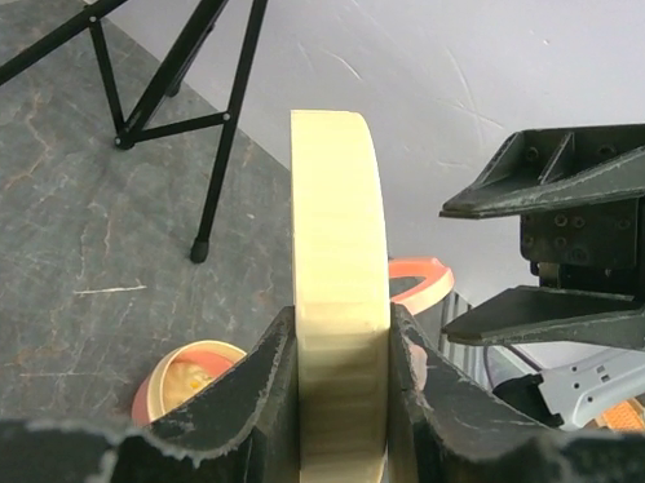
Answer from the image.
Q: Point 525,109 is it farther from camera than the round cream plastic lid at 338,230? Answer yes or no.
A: Yes
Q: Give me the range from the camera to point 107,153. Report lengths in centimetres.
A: Approximately 62.5 centimetres
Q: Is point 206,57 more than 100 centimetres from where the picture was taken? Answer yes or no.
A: No
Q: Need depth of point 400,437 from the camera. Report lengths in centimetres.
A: Approximately 9.5 centimetres
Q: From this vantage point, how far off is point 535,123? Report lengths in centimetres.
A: Approximately 75.9 centimetres
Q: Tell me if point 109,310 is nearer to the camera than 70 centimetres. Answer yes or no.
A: Yes
